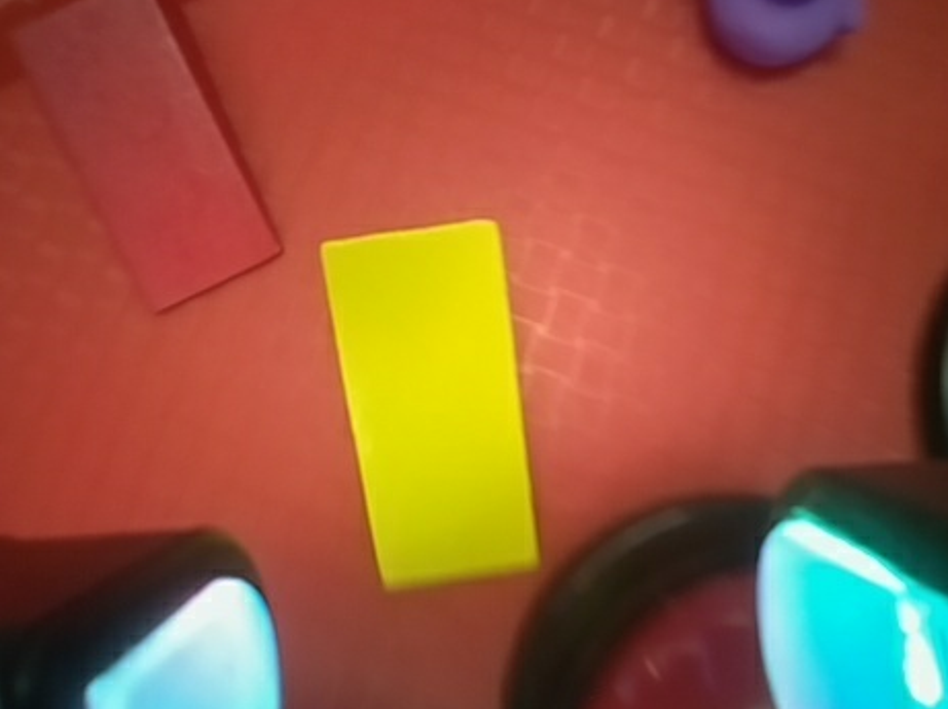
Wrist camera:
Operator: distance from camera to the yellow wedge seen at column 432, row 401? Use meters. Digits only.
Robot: 0.121
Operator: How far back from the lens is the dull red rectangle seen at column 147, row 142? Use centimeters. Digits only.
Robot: 13.3
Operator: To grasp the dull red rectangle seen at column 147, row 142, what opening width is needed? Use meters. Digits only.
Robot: 0.029
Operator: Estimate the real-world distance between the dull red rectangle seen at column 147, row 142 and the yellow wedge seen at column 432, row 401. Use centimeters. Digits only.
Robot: 7.9
